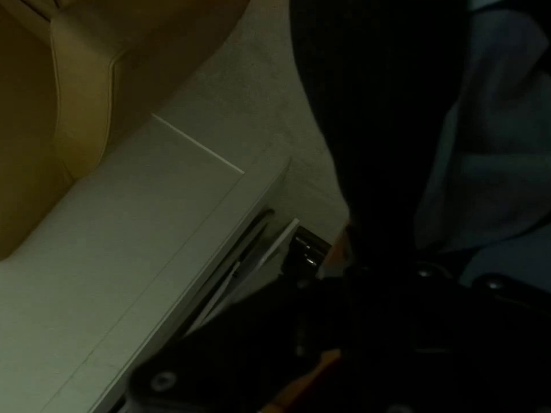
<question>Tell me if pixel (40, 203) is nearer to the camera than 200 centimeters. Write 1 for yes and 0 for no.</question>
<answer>1</answer>
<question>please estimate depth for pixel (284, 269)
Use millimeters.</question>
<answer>The camera is 1905 millimeters from pixel (284, 269).</answer>
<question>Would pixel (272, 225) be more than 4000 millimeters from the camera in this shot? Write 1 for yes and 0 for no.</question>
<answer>0</answer>
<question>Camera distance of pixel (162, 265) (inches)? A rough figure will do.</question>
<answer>49 inches, roughly.</answer>
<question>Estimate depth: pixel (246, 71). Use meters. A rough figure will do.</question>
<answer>About 1.37 meters.</answer>
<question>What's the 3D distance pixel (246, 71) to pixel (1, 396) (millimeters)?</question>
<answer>Around 1100 millimeters.</answer>
